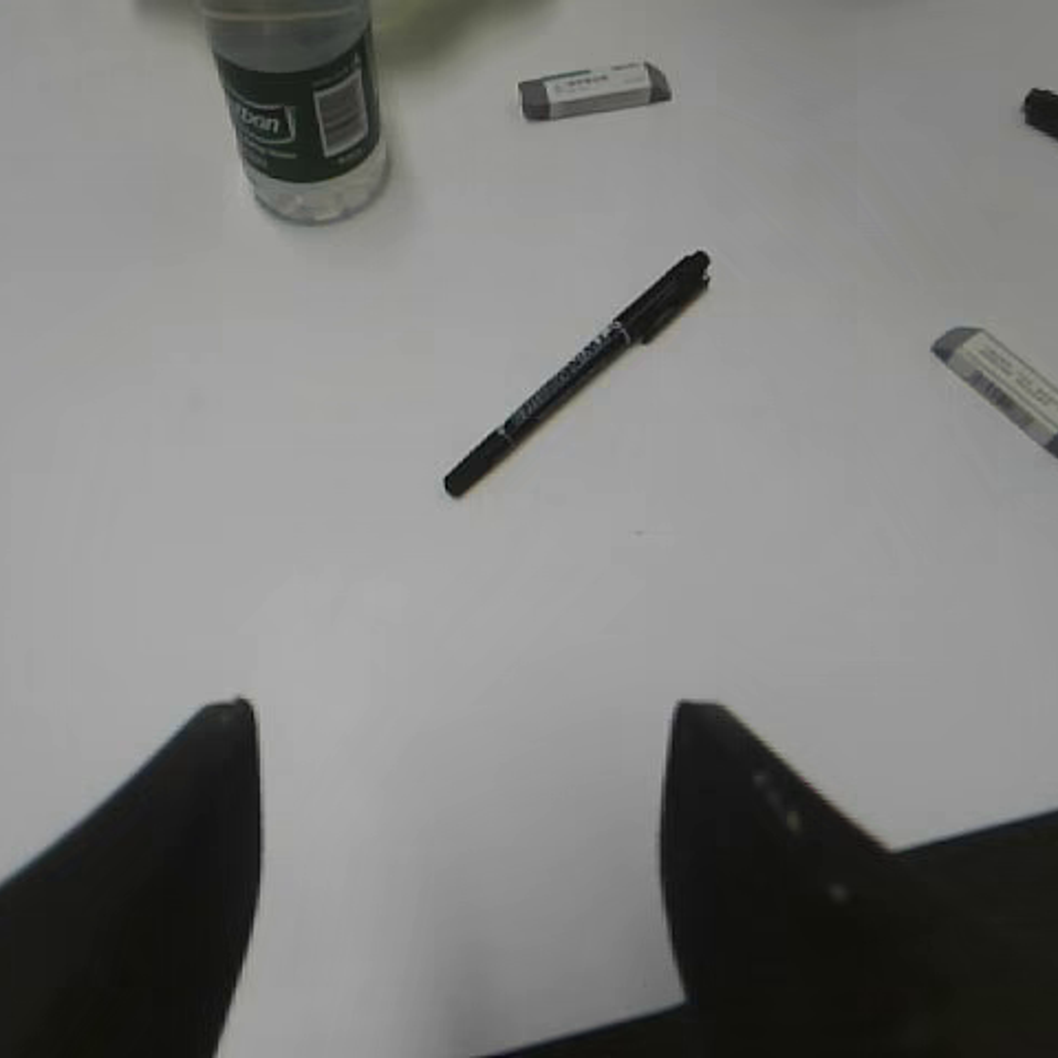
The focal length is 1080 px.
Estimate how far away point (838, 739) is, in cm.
33.2
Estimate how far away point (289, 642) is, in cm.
35.4
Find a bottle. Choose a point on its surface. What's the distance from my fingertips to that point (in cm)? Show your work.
Where the fingertips would meet: at (459, 808), depth: about 12.0 cm
Bottle: at (296, 113), depth: about 38.6 cm
Forward = object depth - fingertip depth = 38.6 - 12.0 = 26.6 cm
Right of the fingertips: about -5.2 cm
Down from the fingertips: about -16.8 cm
Total distance = sqrt(forward^2 + right^2 + down^2) = sqrt(26.6^2 + (-5.2)^2 + (-16.8)^2) = 31.9 cm
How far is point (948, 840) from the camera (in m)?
0.318
